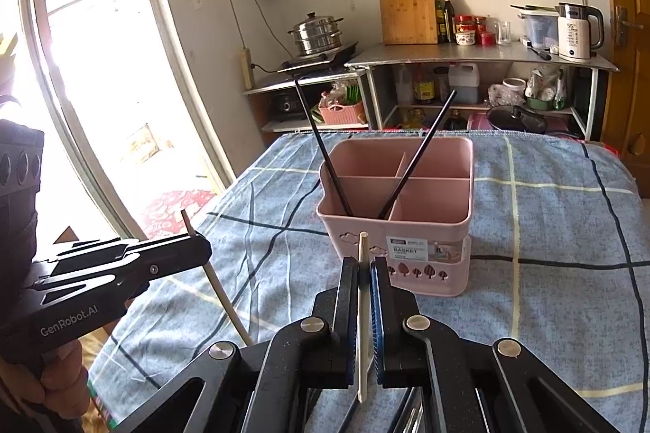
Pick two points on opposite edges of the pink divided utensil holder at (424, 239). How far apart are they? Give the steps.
Actual size ≈ 15.3 cm
Edges: (316, 211), (471, 217)
Size in pixels = √((471 - 316)² + (217 - 211)²) = 155 px
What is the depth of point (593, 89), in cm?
84.6
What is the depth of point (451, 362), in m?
0.062
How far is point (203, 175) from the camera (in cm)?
208.7
